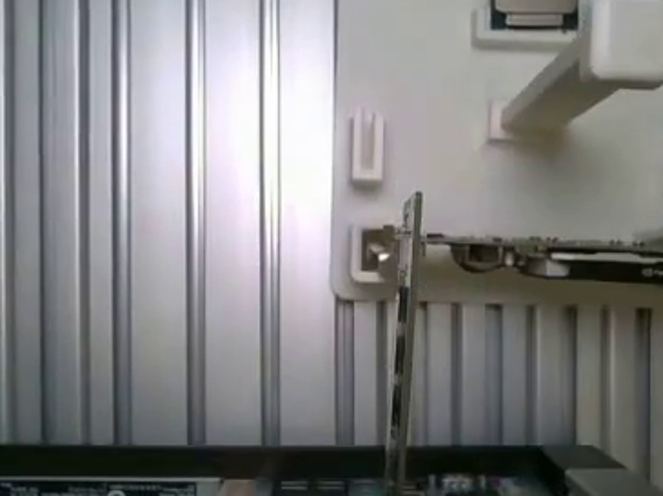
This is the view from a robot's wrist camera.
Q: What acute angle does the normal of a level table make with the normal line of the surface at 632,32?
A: Around 3 deg
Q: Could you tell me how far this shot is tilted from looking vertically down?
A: Around 3 deg
